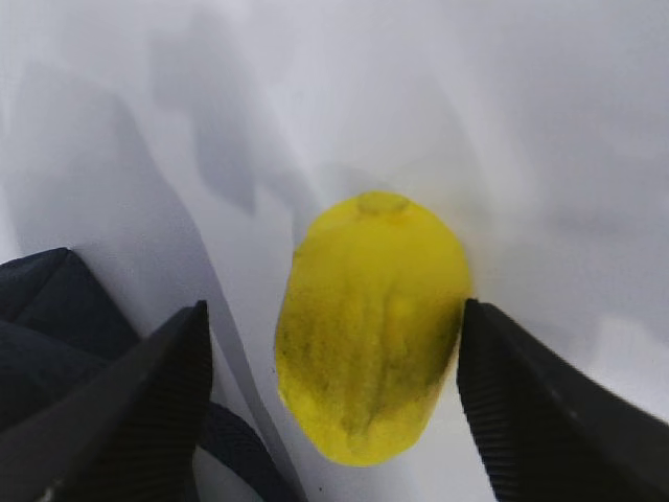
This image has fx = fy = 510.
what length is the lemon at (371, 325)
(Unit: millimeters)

~65 millimeters

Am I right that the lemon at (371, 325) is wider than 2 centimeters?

Yep

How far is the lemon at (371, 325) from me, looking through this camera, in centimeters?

~10.7 centimeters

